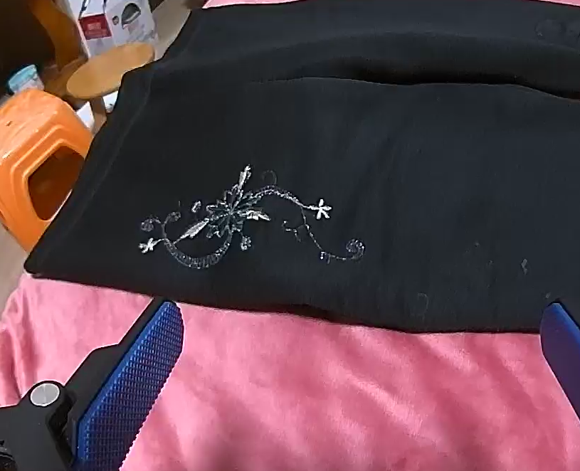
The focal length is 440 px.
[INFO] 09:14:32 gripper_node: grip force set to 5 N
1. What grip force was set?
5 N
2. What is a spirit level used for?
A spirit level is used to check whether a surface is perfectly horizontal or vertical.
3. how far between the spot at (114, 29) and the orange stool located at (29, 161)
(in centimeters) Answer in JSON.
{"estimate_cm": 71.2}
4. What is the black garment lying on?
The black garment is lying on a soft pink cloth.
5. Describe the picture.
A folded black garment with silvery floral embroidery lies on a pink surface between two blue-padded gripper fingers, with stools and a box in the background.
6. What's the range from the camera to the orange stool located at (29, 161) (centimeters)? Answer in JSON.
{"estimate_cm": 78.8}
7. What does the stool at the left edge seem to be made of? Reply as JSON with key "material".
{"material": "plastic"}
